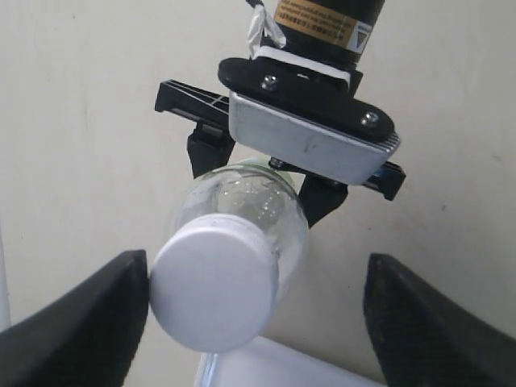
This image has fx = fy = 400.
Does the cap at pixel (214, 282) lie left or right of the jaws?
left
